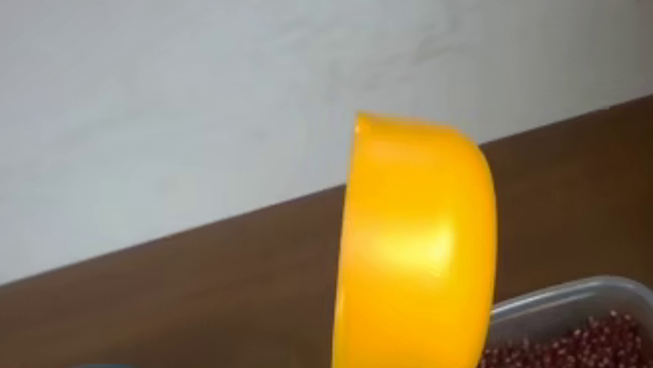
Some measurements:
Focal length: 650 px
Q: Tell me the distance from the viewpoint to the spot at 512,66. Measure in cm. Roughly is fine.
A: That's 69 centimetres.
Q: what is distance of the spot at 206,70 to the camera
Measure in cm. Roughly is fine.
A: It's 65 centimetres away.
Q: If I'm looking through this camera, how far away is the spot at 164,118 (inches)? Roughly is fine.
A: Around 27 inches.
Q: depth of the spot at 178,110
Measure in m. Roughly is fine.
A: Maybe 0.68 metres.
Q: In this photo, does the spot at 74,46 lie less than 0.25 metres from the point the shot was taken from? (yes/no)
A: no
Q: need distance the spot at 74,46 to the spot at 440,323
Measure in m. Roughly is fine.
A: Around 0.61 metres.
